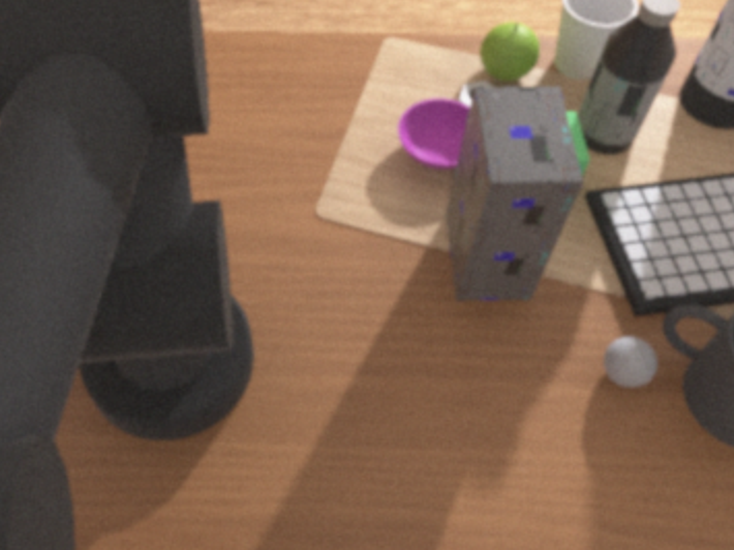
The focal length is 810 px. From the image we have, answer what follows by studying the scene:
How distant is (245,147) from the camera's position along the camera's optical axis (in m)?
0.796

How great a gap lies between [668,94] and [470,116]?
0.326 m

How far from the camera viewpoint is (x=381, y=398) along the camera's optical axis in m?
0.664

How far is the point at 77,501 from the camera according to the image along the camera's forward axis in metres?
0.603

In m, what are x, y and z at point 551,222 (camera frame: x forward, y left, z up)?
(0.620, -0.137, 0.040)

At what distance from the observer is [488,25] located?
7.181ft

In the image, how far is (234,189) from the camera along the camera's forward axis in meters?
0.768

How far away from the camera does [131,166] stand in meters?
0.438

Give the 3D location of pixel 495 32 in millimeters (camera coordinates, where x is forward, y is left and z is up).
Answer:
(826, -129, 246)

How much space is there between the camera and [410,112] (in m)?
0.796

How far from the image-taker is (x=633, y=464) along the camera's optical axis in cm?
64.8

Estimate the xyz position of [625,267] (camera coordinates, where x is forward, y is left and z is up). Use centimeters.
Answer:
(72.6, -22.3, 0.7)

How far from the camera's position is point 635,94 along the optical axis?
0.741 metres
